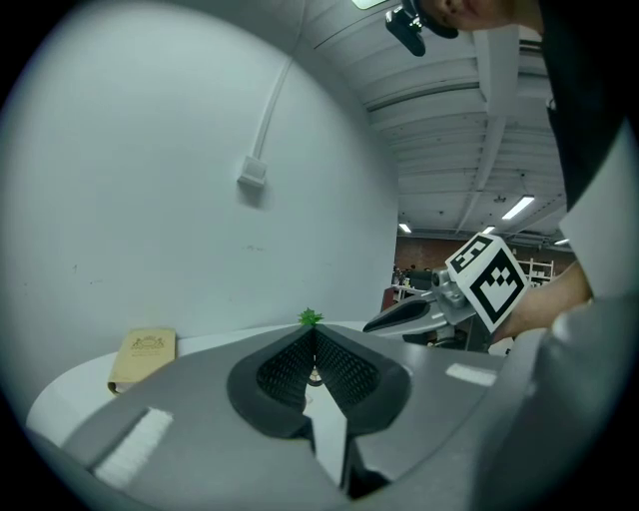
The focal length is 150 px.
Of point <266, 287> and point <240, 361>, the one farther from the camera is point <266, 287>.
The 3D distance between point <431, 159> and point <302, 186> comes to 231.0 centimeters.
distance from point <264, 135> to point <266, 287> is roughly 61.4 centimeters
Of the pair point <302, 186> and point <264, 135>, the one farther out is point <302, 186>.
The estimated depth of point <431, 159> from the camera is 167.3 centimeters.
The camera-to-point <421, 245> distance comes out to 489.2 centimeters.
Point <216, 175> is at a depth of 40.0 centimeters.
